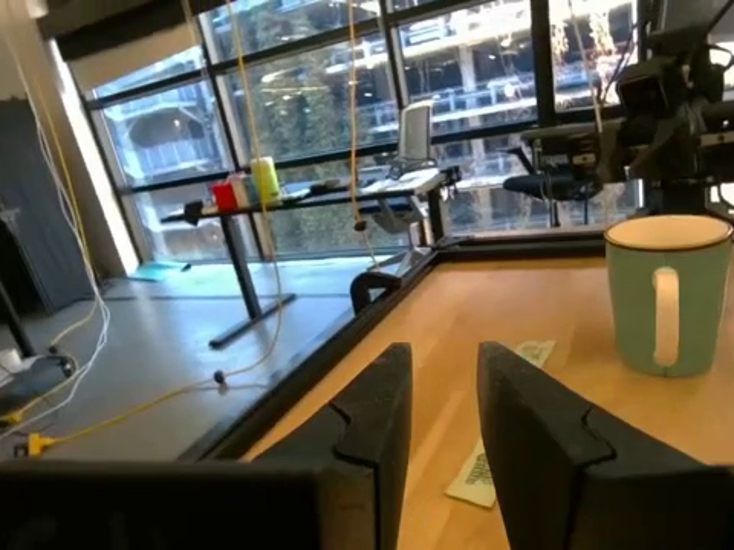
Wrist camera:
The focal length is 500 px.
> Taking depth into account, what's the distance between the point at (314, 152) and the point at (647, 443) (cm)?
364.6 centimeters.
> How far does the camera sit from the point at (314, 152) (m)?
3.572 meters.
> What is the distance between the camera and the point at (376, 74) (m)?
3.214 meters.
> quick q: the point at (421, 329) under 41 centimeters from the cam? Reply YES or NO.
NO.
